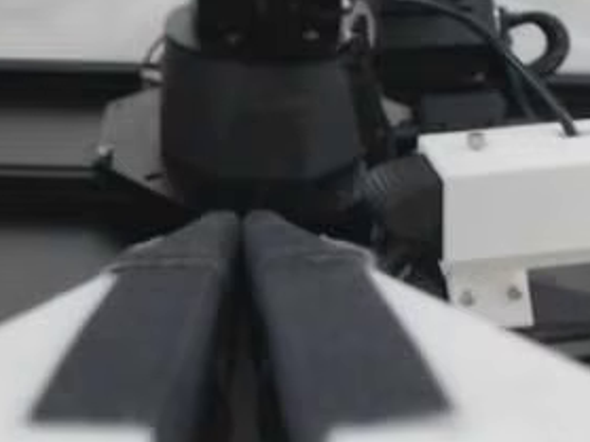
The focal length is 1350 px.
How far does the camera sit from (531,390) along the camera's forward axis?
7.5cm

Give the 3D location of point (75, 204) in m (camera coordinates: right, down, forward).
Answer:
(-0.108, -0.008, 0.662)

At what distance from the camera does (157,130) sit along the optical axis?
70.1cm

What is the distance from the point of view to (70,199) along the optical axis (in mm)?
661

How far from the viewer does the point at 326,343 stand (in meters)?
0.082

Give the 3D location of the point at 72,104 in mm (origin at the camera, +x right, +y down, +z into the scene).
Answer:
(-123, -65, 745)

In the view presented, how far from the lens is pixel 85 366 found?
7.8 cm

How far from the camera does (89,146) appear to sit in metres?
0.703

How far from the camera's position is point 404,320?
8.7cm

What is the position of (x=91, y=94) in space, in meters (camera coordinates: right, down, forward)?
(-0.115, -0.072, 0.763)

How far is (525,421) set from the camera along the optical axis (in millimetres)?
71

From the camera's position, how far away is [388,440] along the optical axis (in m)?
0.068
